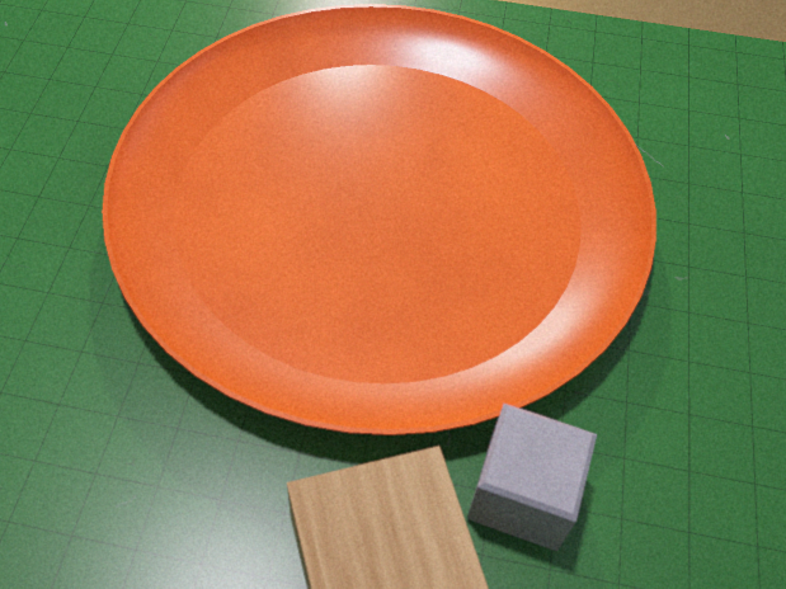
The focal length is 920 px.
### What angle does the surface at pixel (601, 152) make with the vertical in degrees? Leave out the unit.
63

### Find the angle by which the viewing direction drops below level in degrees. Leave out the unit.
56

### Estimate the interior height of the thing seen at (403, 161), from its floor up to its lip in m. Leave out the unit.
0.010

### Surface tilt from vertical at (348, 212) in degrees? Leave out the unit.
90

